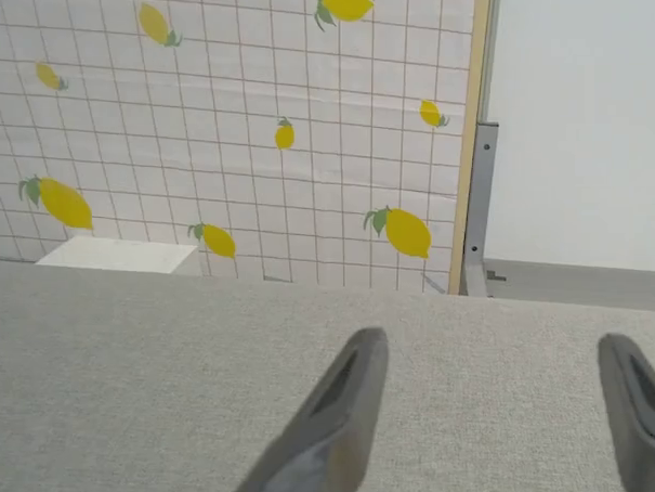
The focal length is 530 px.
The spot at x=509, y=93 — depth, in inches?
38.0 in.
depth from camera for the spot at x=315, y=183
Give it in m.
0.946 m.
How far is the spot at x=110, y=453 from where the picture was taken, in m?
0.297 m.
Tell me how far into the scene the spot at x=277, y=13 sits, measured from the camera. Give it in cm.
84.5 cm.
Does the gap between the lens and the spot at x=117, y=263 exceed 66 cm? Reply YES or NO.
YES.
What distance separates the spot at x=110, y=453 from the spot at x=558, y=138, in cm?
92.8 cm.
